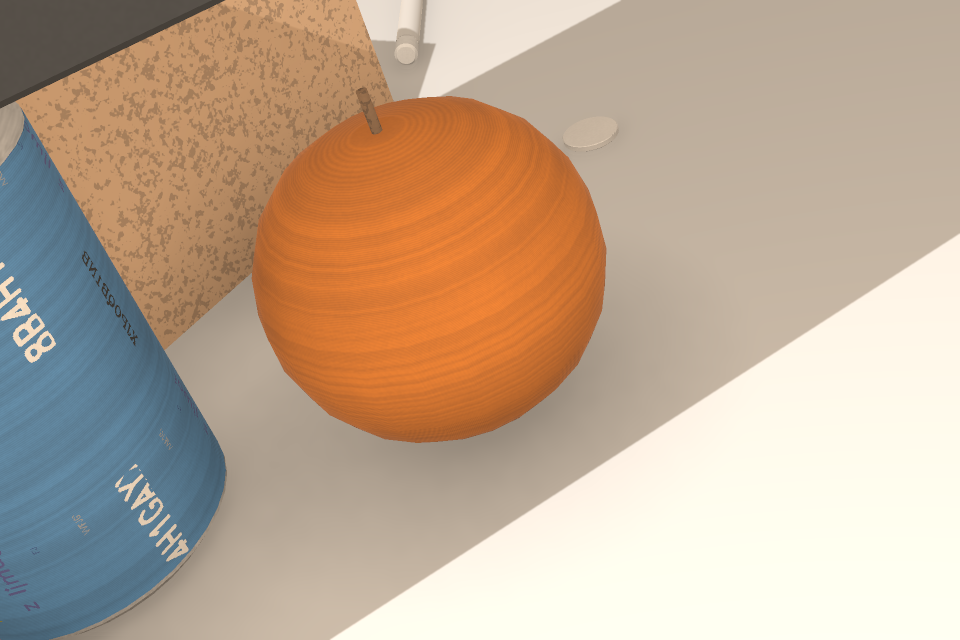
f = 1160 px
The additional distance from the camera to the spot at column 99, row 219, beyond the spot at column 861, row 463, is 84 millimetres.
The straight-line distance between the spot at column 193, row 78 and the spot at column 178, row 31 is 14 millimetres.
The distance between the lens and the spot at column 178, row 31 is 336 millimetres.
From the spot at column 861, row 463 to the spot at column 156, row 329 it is 209 millimetres.
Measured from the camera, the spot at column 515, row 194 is 242 millimetres away.
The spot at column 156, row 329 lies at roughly 350 millimetres from the camera.
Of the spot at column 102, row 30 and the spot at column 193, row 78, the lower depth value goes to the spot at column 102, row 30.
